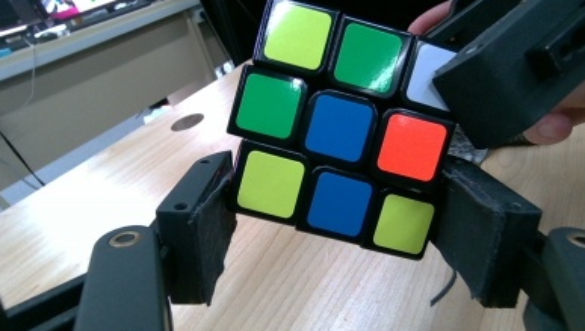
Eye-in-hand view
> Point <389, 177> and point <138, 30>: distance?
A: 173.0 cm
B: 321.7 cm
A
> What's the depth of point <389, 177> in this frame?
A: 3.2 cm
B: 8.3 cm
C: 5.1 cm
B
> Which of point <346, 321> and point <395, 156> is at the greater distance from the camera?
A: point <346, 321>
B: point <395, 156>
A
